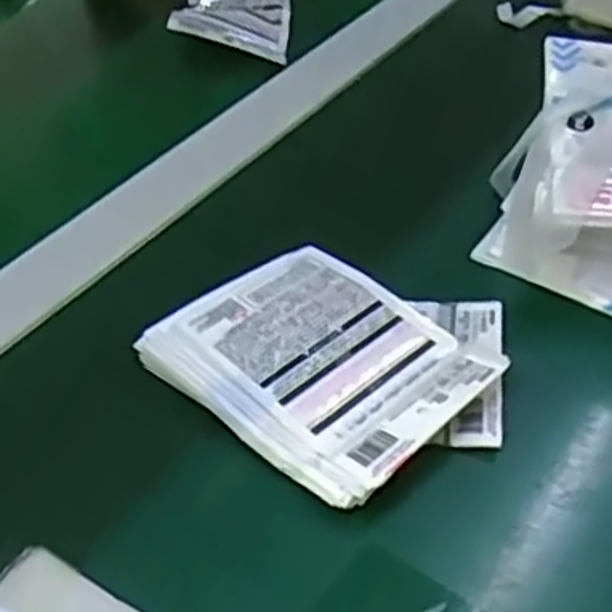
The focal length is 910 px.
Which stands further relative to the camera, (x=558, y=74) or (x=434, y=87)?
(x=434, y=87)

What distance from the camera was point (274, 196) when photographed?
842mm

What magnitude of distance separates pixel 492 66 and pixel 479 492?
1.472 feet

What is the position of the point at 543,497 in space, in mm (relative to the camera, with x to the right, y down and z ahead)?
(107, 86, 421)

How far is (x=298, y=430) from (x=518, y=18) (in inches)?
17.96

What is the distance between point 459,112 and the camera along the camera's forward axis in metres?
0.795

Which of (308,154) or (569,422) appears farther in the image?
(308,154)

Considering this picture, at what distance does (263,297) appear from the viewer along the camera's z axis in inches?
19.07

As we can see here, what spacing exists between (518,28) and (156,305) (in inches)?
14.56

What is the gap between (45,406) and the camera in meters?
0.702

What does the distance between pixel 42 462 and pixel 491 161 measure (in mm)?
451

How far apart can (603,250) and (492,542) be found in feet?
0.631

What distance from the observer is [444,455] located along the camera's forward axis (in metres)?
0.440

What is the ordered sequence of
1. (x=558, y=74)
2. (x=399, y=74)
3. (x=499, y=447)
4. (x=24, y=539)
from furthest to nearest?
(x=399, y=74) → (x=24, y=539) → (x=558, y=74) → (x=499, y=447)

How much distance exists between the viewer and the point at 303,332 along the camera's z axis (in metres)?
0.467

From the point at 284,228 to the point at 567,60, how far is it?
13.88 inches

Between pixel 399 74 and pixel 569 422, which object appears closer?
pixel 569 422

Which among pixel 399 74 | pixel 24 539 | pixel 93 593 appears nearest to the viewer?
pixel 93 593

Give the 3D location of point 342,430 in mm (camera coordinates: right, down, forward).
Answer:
(17, 58, 427)

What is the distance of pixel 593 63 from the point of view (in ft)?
1.813

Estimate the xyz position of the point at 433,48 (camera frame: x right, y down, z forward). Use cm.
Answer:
(10.6, -21.5, 76.5)

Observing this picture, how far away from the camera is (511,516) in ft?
1.354

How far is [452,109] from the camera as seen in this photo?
0.794m
